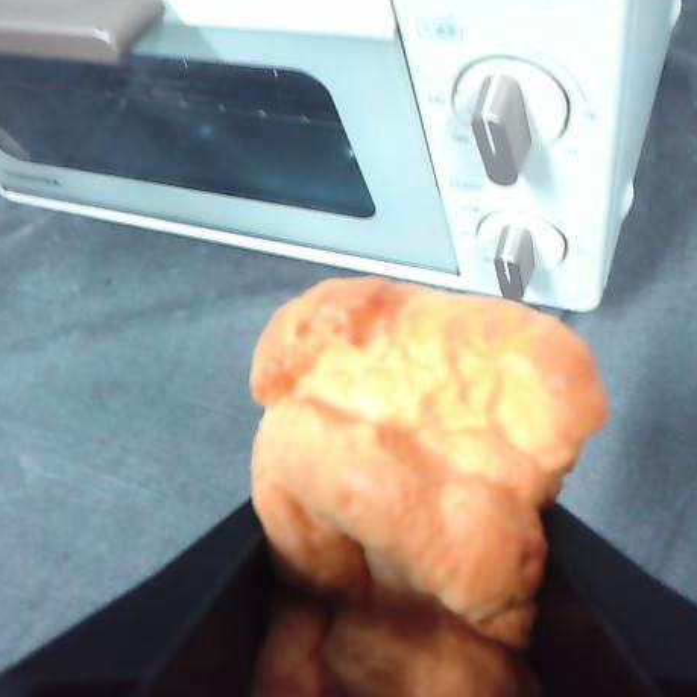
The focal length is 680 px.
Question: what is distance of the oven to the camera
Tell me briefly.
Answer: Roughly 28.2 centimetres.

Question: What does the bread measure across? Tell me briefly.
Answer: About 4.2 centimetres across.

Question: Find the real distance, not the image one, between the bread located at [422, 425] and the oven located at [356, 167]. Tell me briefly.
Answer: approx 20.9 centimetres

